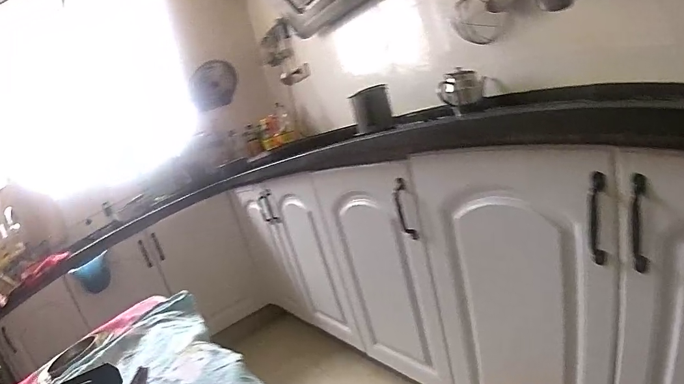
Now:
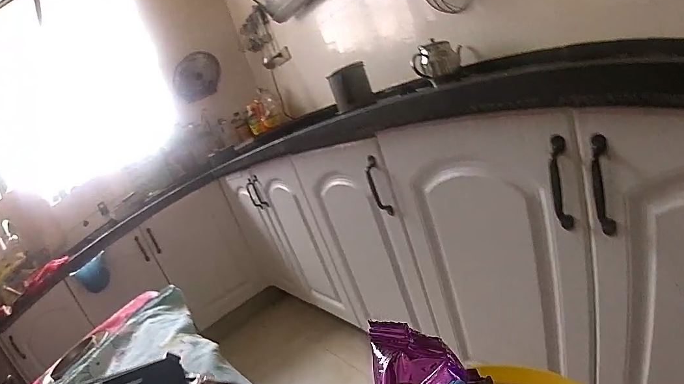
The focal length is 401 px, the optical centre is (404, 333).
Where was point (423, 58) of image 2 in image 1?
[449, 86]
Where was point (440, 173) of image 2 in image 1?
[472, 201]
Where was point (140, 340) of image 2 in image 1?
[151, 344]
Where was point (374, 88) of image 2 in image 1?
[395, 112]
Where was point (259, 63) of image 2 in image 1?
[276, 78]
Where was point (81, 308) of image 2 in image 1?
[78, 308]
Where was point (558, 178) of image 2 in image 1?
[595, 214]
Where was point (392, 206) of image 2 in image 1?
[417, 231]
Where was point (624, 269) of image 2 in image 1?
[651, 305]
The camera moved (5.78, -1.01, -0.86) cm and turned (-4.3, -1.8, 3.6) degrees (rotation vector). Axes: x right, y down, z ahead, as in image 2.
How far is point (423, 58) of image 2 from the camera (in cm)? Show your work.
In image 1: (449, 86)
Lens distortion: too large to triangulate
Depth ≈ 91.4 cm
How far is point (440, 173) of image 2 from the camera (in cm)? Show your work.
In image 1: (472, 201)
Lens distortion: too large to triangulate
Depth ≈ 61.4 cm
